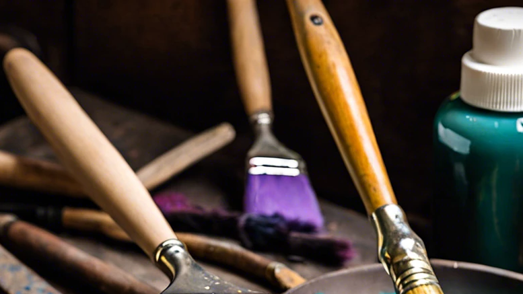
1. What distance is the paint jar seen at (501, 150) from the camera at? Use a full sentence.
Relative to the camera, the paint jar seen at (501, 150) sits at a depth of 0.717 metres.
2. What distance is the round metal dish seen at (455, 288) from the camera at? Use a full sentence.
Relative to the camera, the round metal dish seen at (455, 288) sits at a depth of 0.719 metres.
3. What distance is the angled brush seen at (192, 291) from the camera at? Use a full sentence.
Relative to the camera, the angled brush seen at (192, 291) sits at a depth of 0.659 metres.
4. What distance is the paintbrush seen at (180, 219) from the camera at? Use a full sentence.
Relative to the camera, the paintbrush seen at (180, 219) sits at a depth of 0.803 metres.
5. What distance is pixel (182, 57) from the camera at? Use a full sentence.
Relative to the camera, pixel (182, 57) sits at a depth of 0.927 metres.
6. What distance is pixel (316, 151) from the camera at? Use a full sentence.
Relative to the camera, pixel (316, 151) sits at a depth of 0.899 metres.
